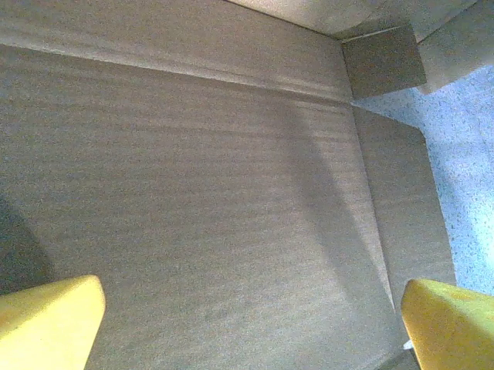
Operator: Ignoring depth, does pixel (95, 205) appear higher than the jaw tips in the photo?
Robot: yes
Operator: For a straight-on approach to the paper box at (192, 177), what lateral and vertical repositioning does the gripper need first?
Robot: 2.6 centimeters to the left and 1.7 centimeters up
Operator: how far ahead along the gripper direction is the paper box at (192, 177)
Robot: 4.9 centimeters
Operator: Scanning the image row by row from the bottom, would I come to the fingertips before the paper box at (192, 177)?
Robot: yes
